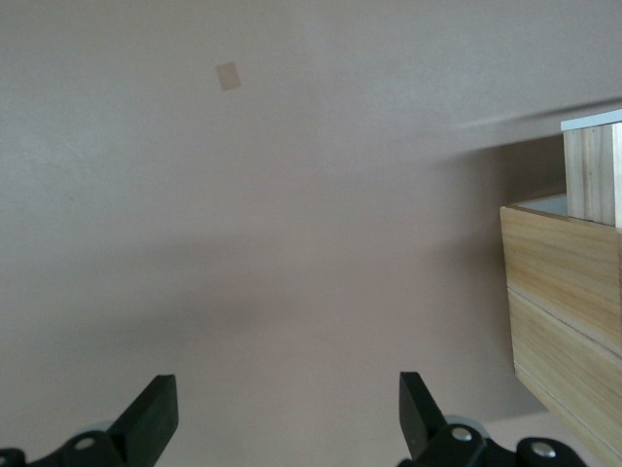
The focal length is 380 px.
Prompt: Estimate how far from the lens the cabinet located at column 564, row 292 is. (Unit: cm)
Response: It's 39.4 centimetres away.

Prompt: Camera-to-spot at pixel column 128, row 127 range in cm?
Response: Approximately 46.3 centimetres.

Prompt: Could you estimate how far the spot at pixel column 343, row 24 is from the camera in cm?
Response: Roughly 44.6 centimetres.

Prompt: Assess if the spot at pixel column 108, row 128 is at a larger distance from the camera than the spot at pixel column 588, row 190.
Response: Yes.

